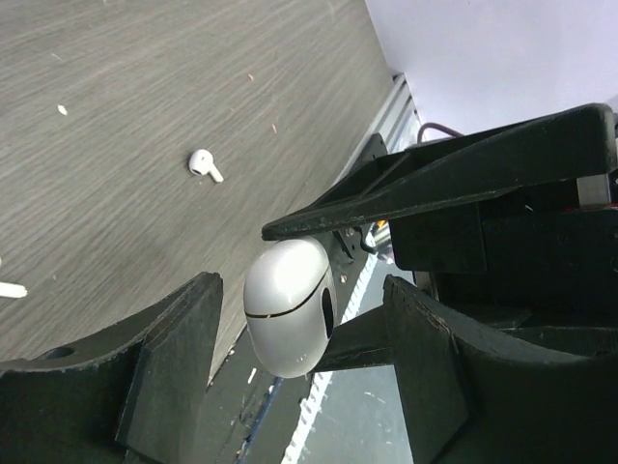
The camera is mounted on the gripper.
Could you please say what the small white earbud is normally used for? Listening to audio.
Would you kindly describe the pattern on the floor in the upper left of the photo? It has a grey-brown wood-grain pattern with fine streaks.
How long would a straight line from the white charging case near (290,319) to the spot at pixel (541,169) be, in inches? 3.8
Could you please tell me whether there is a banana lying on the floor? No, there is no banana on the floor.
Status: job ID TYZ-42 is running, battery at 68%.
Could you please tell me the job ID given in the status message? The job ID is TYZ-42.
